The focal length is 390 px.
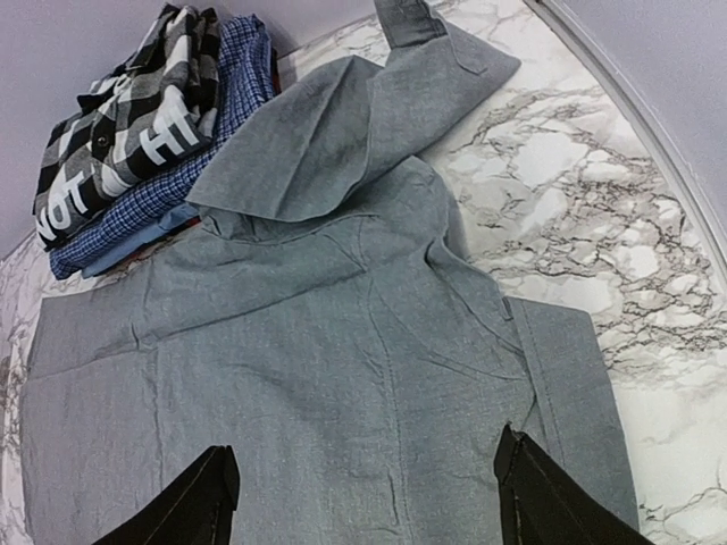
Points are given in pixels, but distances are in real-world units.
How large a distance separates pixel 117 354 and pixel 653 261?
1.515ft

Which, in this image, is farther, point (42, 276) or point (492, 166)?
point (42, 276)

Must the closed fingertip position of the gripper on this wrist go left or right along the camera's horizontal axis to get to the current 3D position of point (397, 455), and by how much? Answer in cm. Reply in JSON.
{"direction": "right", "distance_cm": 2.4}

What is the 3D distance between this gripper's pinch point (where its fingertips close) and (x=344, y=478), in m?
0.143

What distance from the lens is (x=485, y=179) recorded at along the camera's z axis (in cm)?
25.8

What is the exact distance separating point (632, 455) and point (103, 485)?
17.23 inches

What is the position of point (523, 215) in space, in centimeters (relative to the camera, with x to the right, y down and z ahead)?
(11.1, -3.6, 23.9)

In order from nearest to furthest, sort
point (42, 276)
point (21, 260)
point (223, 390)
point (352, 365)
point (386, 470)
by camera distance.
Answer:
point (386, 470) < point (352, 365) < point (223, 390) < point (42, 276) < point (21, 260)

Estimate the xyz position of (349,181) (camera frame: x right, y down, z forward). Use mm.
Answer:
(-4, -63, 276)

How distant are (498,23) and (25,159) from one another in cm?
68.7

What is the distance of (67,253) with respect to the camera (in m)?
0.326

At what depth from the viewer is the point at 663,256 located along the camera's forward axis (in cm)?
19.2

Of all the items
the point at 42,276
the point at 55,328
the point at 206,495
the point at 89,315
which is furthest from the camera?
the point at 42,276

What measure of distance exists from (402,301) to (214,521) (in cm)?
17.4

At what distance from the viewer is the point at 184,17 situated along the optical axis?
0.948 ft

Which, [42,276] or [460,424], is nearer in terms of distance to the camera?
[460,424]

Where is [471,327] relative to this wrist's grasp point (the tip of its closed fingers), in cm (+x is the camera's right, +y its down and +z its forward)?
(6.5, -1.9, 11.9)

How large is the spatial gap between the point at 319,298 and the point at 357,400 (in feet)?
0.245

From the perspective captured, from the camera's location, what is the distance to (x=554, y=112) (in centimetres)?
25.5

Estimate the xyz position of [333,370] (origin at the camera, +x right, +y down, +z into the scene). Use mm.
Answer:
(-14, 66, 249)

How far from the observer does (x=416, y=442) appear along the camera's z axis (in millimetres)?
206

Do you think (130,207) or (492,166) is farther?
(130,207)

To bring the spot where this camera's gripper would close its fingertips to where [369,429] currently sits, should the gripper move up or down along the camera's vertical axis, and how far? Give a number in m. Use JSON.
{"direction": "down", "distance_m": 0.045}

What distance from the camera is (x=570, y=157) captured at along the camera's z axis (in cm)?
23.9

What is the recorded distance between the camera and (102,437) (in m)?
0.315

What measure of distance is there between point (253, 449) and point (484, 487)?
0.156 metres

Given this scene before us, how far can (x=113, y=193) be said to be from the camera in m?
0.286
